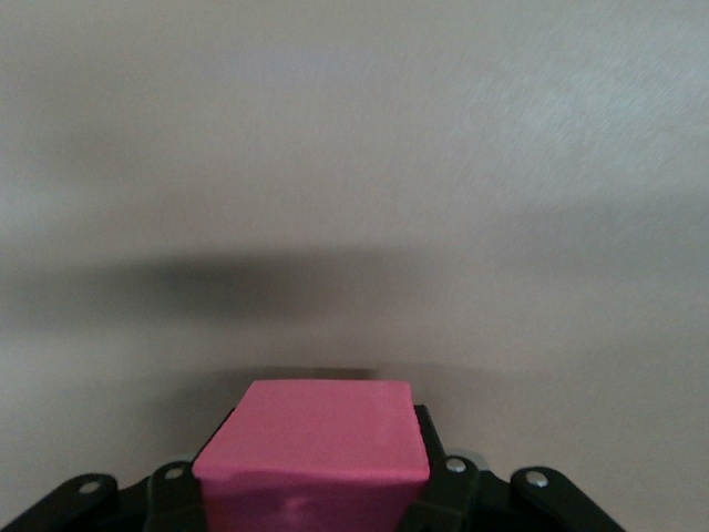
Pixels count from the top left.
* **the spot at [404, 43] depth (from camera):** 6.6 in
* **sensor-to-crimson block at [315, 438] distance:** 4.7 in
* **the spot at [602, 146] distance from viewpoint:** 6.5 in
